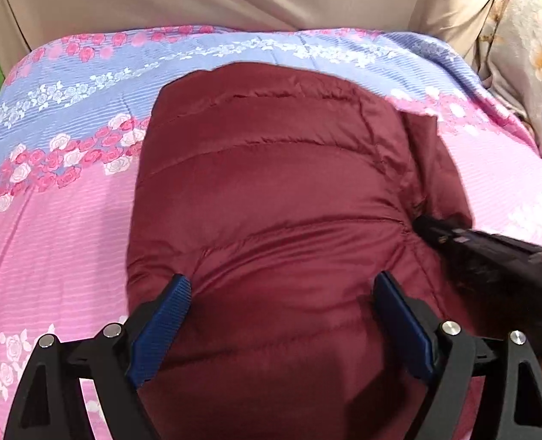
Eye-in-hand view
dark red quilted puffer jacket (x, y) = (281, 181)
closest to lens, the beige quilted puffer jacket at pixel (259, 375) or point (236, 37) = not in this picture
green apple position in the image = no green apple in view
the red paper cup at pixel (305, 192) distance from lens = not found
